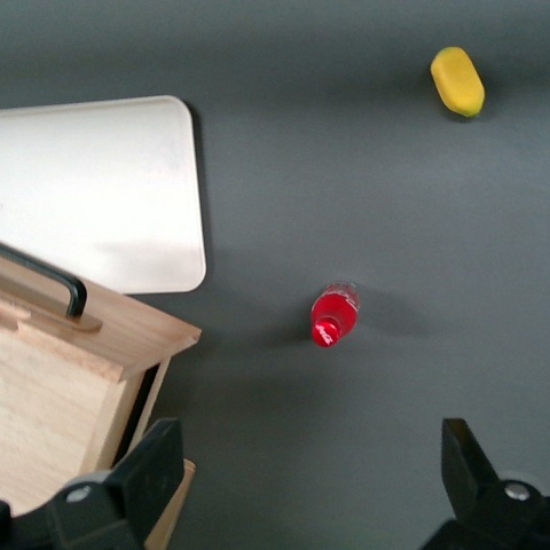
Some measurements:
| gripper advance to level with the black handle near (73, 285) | 8.6 inches |
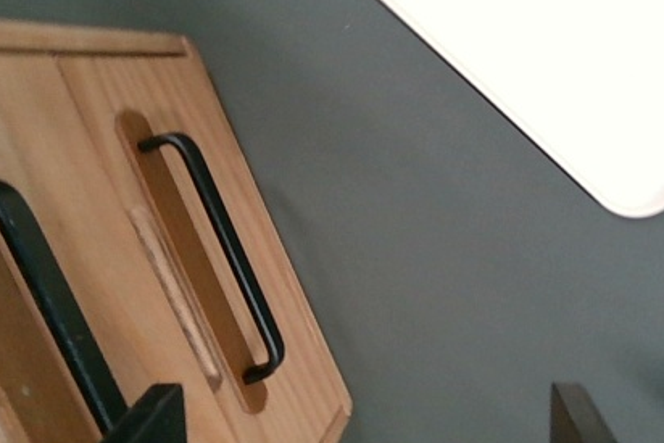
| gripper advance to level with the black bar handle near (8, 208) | 3.5 inches |
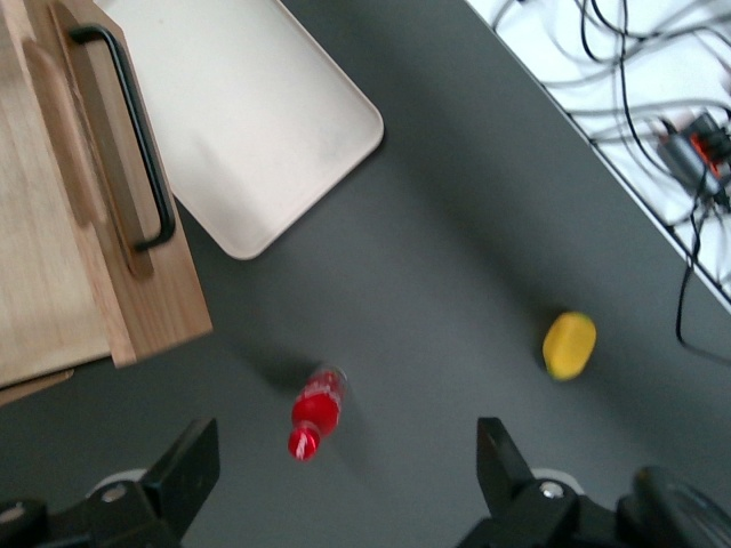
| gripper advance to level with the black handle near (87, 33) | 6.9 inches |
